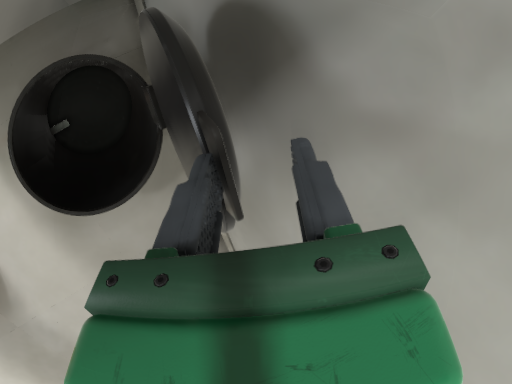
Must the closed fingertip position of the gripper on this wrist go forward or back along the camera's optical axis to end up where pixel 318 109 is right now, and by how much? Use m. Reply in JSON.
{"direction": "forward", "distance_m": 0.072}

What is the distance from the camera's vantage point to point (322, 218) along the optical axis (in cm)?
8.6

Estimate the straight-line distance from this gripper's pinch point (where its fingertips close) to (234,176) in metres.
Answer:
0.04

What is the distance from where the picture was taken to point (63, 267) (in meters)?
0.67

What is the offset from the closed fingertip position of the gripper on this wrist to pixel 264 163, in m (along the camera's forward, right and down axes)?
(0.227, 0.013, -0.027)

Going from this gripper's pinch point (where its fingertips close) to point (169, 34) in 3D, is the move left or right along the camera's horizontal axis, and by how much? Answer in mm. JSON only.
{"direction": "left", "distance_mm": 56}

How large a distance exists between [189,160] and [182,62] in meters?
0.12

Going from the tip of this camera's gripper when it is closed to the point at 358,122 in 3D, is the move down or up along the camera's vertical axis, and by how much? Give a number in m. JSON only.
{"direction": "up", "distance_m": 0.041}

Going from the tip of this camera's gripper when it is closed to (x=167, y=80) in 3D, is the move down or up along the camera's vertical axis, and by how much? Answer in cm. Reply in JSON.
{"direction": "up", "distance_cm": 6.8}

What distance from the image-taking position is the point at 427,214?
0.17 meters

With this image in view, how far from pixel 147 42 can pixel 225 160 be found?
164mm

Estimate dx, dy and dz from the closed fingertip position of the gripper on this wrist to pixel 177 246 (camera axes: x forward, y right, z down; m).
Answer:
(-0.064, -0.028, 0.035)

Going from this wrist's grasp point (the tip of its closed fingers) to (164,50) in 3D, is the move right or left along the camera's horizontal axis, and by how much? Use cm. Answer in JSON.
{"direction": "left", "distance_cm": 5.8}

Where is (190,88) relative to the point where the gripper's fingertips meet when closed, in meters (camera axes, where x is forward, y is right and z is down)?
(-0.010, -0.039, -0.047)

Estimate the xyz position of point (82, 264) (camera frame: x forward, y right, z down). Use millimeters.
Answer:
(713, -586, 245)

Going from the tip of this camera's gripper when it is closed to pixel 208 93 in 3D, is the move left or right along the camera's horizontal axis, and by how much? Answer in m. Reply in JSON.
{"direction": "left", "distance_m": 0.030}

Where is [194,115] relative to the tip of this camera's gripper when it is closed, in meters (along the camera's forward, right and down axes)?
(-0.006, -0.036, -0.030)

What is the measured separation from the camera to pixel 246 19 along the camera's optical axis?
0.763ft

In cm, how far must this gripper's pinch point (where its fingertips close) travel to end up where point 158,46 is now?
11.1

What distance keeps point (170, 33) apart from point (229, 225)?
0.16 meters
